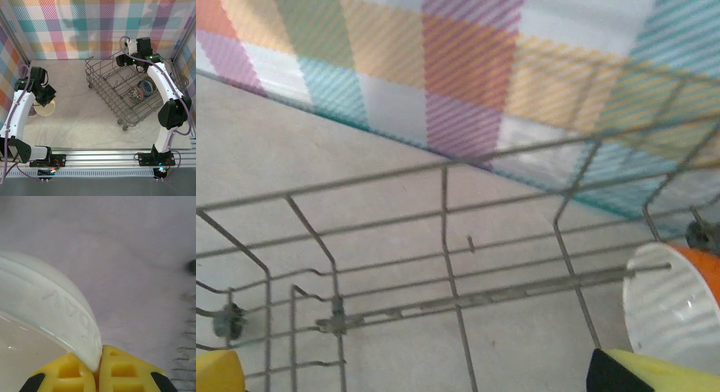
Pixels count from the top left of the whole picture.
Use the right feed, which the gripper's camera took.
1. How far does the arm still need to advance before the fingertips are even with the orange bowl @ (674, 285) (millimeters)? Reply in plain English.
Only counting the approach direction, the orange bowl @ (674, 285) is forward of the fingertip plane by 163 millimeters.
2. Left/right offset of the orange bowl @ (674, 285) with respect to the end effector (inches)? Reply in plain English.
The sideways correction needed to align the end effector with the orange bowl @ (674, 285) is 7.7 inches to the right.
